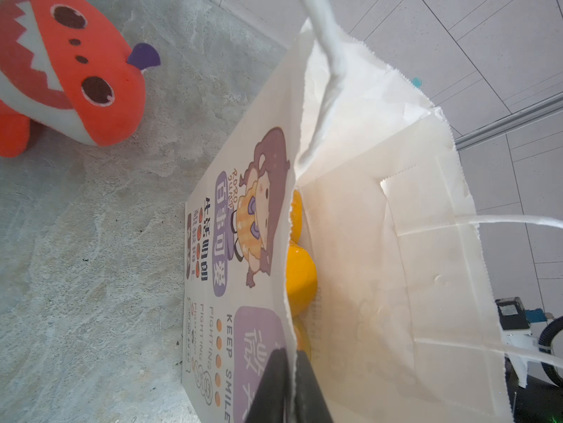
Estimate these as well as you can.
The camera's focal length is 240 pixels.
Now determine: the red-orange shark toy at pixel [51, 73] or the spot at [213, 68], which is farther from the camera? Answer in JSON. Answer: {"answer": "spot at [213, 68]"}
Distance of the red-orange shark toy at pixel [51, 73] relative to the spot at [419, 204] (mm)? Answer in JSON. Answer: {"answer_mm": 321}
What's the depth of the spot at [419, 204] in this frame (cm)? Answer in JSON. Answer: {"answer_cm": 20}
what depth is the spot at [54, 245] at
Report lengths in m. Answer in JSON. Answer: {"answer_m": 0.25}
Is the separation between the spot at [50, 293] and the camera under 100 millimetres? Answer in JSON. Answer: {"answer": false}
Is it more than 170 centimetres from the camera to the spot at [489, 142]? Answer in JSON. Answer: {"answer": false}
